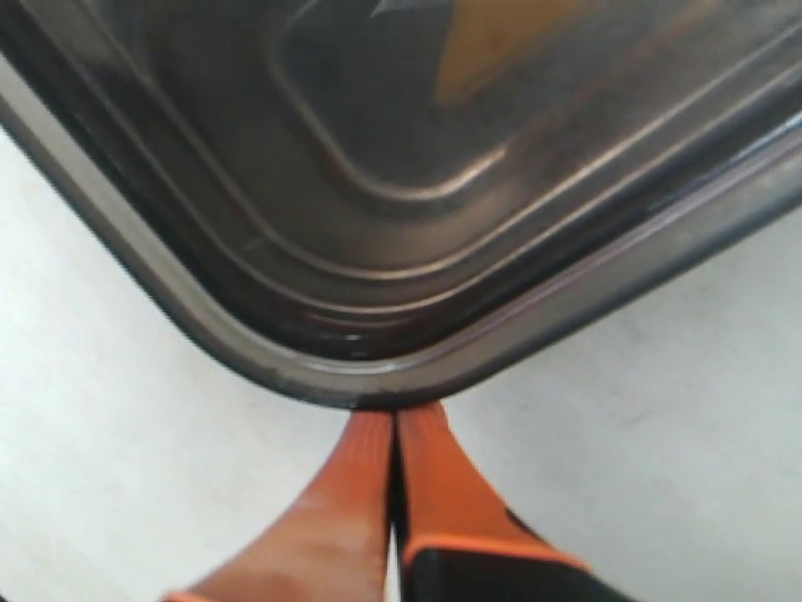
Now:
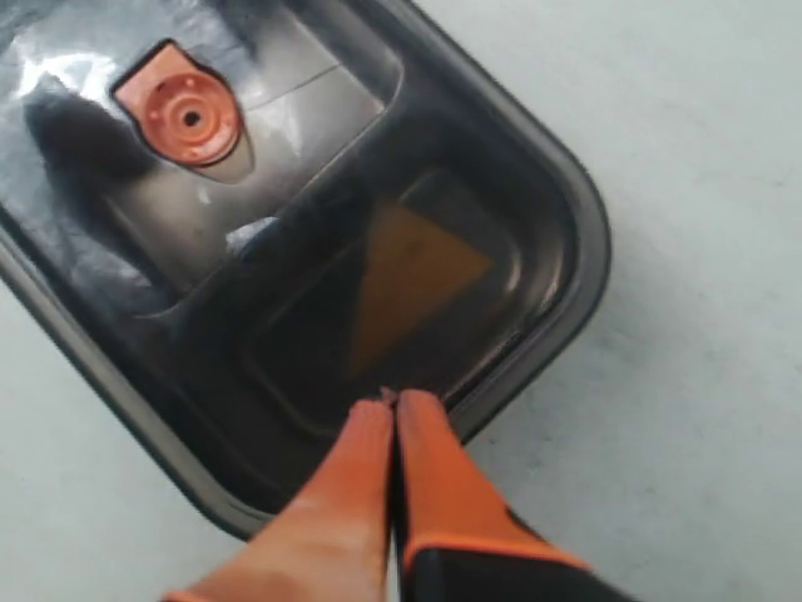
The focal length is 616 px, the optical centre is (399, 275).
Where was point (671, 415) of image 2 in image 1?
out of view
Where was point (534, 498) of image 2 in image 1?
[716, 280]
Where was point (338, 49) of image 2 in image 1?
out of view
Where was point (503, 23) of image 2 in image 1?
out of view
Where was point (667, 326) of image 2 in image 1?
out of view
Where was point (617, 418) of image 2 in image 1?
out of view
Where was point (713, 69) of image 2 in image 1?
out of view
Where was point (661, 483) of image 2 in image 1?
out of view
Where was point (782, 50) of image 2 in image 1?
out of view
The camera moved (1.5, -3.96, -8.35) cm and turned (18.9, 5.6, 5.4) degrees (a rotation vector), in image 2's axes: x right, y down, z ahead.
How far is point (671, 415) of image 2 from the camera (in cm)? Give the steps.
Match in image 1: out of view, so can't triangulate
Depth by eye ≈ 24.2 cm
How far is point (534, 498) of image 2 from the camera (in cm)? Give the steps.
Match in image 1: (716, 280)
Lens distortion: small
Corrected for the turn = (716, 280) rotated by (-18.9, -5.6, -5.4) degrees = (665, 458)
Parallax in x = 665 - 534 = 131 px
Pixels from centre = 665 - 399 = 266 px
Depth = (focal length × move right - pixels from centre × move ahead) / parallax = (616 × 1.5 - 266 × (-8.35)) / 131 = (924 - (-2221.1)) / 131 = 3145.1 / 131 = 24.0 cm
